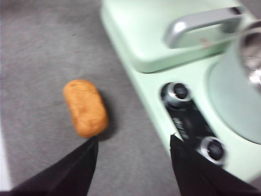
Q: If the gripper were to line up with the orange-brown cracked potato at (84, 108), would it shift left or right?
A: Left
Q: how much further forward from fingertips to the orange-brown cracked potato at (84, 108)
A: 13.1 cm
